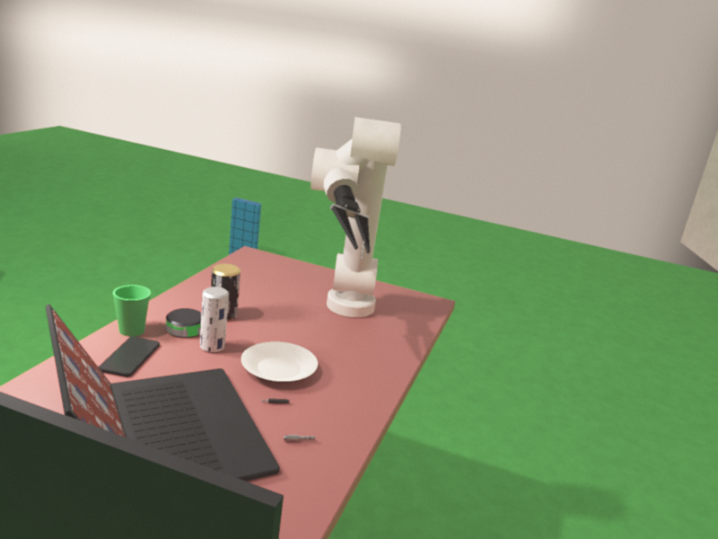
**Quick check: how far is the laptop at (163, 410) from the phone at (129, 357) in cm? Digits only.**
21

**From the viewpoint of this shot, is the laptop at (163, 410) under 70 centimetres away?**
No.

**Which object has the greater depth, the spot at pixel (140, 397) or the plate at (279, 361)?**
plate at (279, 361)

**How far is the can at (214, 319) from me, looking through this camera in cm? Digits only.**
136

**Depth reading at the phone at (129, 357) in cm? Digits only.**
132

